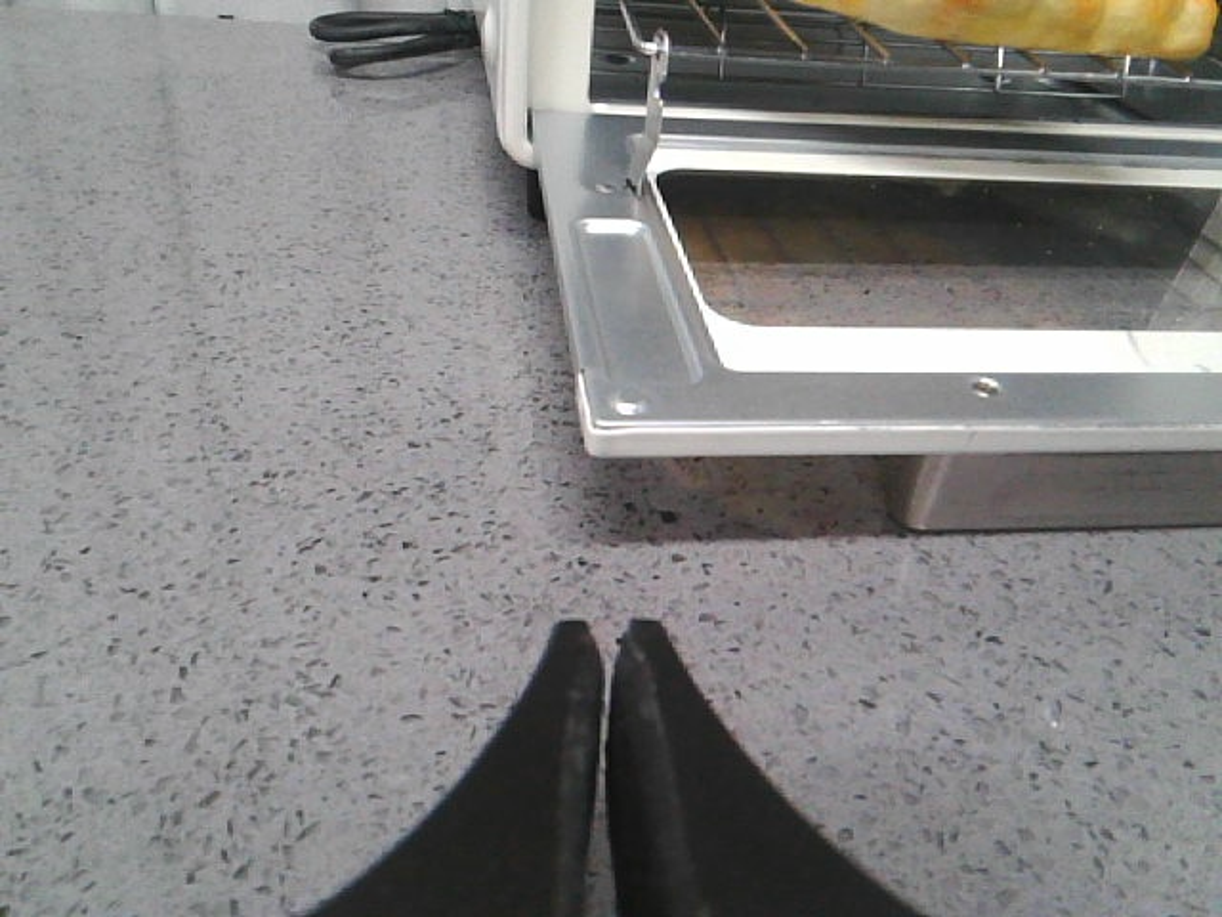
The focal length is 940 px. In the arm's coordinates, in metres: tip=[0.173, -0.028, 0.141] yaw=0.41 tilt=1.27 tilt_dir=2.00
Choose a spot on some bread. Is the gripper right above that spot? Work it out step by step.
Bread: at (1096, 33)
Where the gripper would land: (611, 862)
Gap right in the picture ≈ 0.131 m
Gap up in the picture ≈ 0.195 m
Picture right, in the arm's axes = (cos(yaw), sin(yaw)) = (cos(0.41), sin(0.41)) = (0.917, 0.399)
Picture up, in the arm's axes = (-sin(yaw), cos(yaw)) = (-0.399, 0.917)
Move = gap right × picture right + gap up × picture up = 0.131 × (0.917, 0.399) + 0.195 × (-0.399, 0.917) = (0.042, 0.231) m
Goal = tip + move = (0.173, -0.028) + (0.042, 0.231) = (0.215, 0.203) m
Distance to move = √(0.042² + 0.231²) = 0.235 m
Lined up (within 0.02 m)? 0.235 ≥ 0.02, so no
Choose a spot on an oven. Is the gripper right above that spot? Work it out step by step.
Oven: at (842, 237)
Where the gripper would land: (611, 862)
Gap right in the picture ≈ 0.082 m
Gap up in the picture ≈ 0.237 m
Picture right, in the arm's axes = (cos(yaw), sin(yaw)) = (cos(0.41), sin(0.41)) = (0.917, 0.399)
Picture up, in the arm's axes = (-sin(yaw), cos(yaw)) = (-0.399, 0.917)
Move = gap right × picture right + gap up × picture up = 0.082 × (0.917, 0.399) + 0.237 × (-0.399, 0.917) = (-0.019, 0.250) m
Goal = tip + move = (0.173, -0.028) + (-0.019, 0.250) = (0.154, 0.222) m
Distance to move = √((-0.019)² + 0.250²) = 0.251 m
Lined up (within 0.02 m)? 0.251 ≥ 0.02, so no
